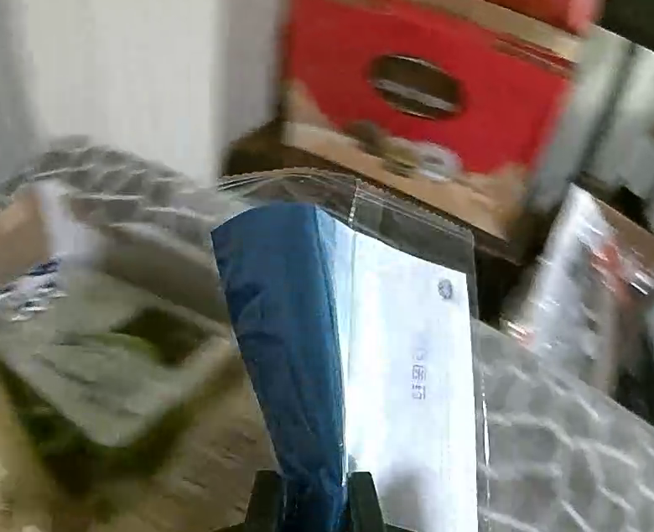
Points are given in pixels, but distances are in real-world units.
Euclidean the spot at pixel (37, 460)–the spot at pixel (558, 509): 10 in.
the spot at pixel (605, 55) depth (from camera): 30 in.
distance between the spot at pixel (605, 55) and the spot at pixel (651, 323): 20 in.
the spot at pixel (594, 75)–the spot at pixel (441, 388) distance: 34 in.
the spot at pixel (558, 509) distance from lens: 9 in.
depth at the spot at pixel (7, 283): 10 in.
the spot at pixel (651, 323) rearward offset from the spot at pixel (37, 460): 14 in.
